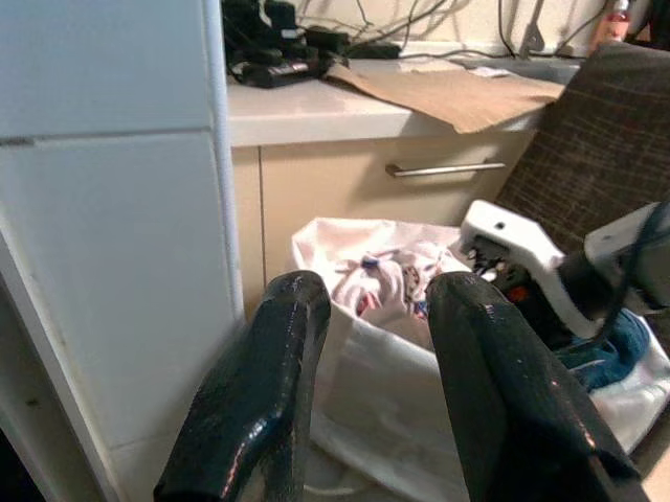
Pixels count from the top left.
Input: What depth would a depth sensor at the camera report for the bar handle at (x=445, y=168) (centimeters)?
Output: Around 62.8 cm.
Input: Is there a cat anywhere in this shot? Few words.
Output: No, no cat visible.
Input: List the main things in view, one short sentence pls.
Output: Two dark gripper fingers, a white bag with fabric in it, a white and black robot arm part, a drawer front, a countertop with cables and brown paper, and a dark checked cloth.
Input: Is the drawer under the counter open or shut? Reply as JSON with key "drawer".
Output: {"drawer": "shut"}
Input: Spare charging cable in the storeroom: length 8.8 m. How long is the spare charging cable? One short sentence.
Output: The spare charging cable is 8.8 m long.
